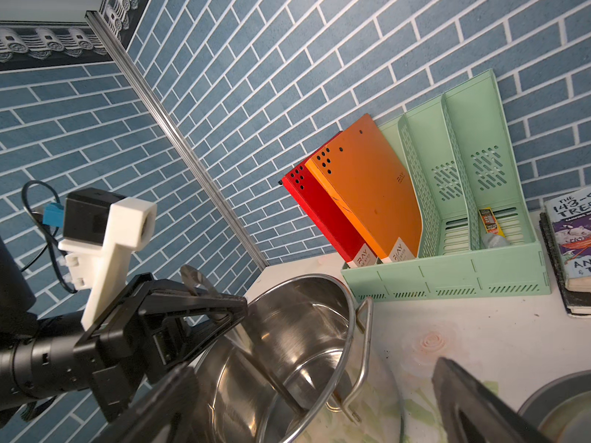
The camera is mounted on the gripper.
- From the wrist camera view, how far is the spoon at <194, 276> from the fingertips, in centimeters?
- 16 centimeters
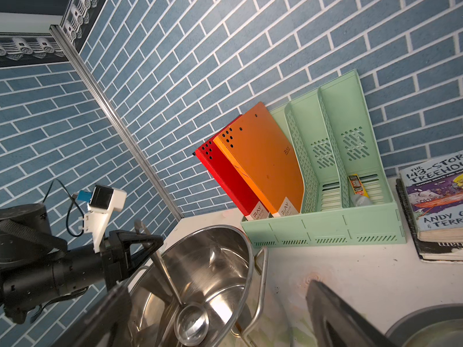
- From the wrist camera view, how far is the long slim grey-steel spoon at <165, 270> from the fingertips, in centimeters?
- 33 centimeters
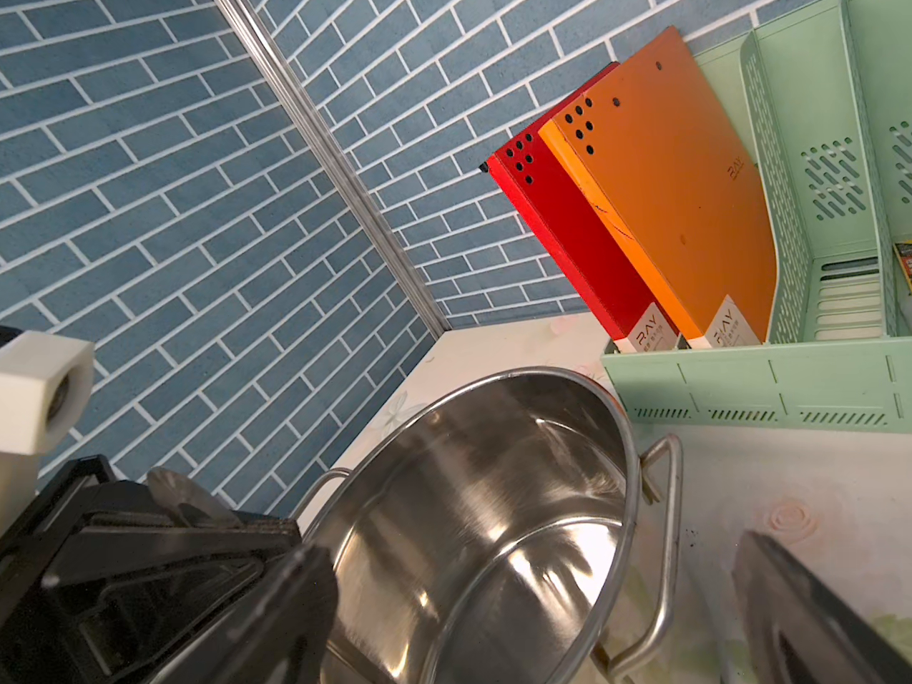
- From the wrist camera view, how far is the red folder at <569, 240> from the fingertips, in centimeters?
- 36 centimeters
